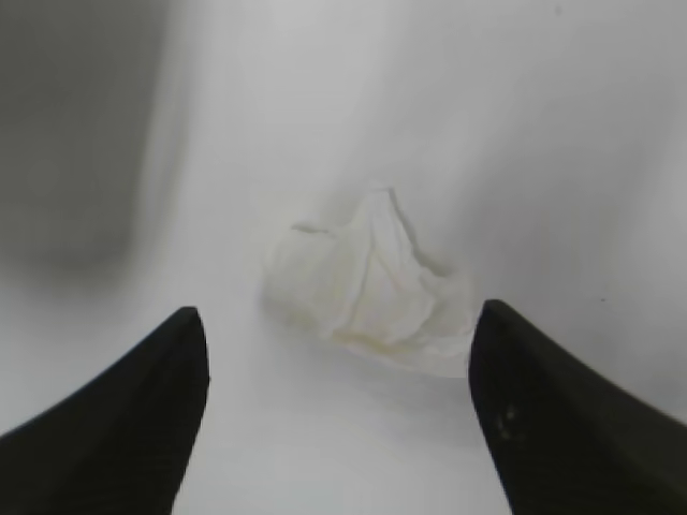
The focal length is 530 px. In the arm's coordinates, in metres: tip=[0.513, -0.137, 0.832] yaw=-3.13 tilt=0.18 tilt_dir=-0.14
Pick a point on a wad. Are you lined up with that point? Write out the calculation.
Wad: pixel (371, 284)
Where the gripper would land: (363, 263)
Error right in the image: about 0.003 m
Error up in the image: about -0.007 m
Image right, in the arm's axes = (cos(yaw), sin(yaw)) = (cos(-3.13), sin(-3.13)) = (-1.000, -0.012)
Image up, in the arm's axes = (-sin(yaw), cos(yaw)) = (0.012, -1.000)
Move = error right * image right + error up * image up = 0.003 * (-1.000, -0.012) + (-0.007) * (0.012, -1.000) = (-0.003, 0.007) m
Target = tip + move = (0.513, -0.137) + (-0.003, 0.007) = (0.510, -0.130) m
Length of the move = sqrt((-0.003)^2 + 0.007^2) = 0.008 m
Lined up (within 0.02 m)? 0.008 < 0.02, so yes
